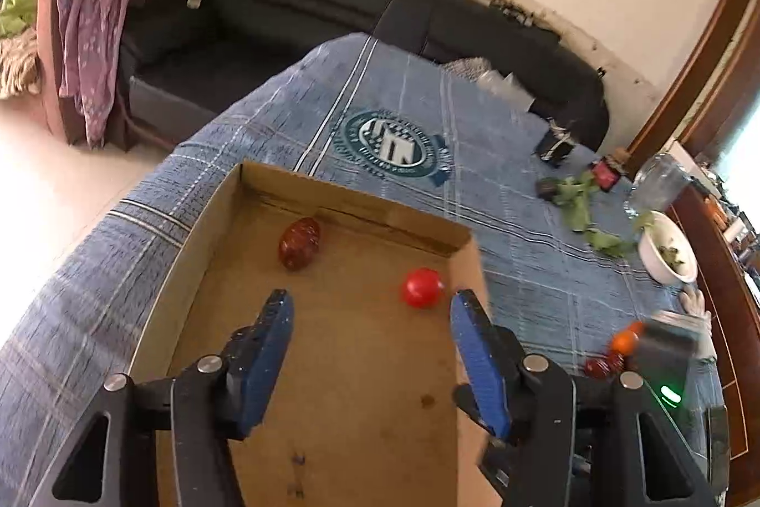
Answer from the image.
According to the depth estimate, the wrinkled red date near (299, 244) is 23.9 cm from the camera.
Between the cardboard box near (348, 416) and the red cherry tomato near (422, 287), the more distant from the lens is the red cherry tomato.
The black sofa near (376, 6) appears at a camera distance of 115.1 cm.
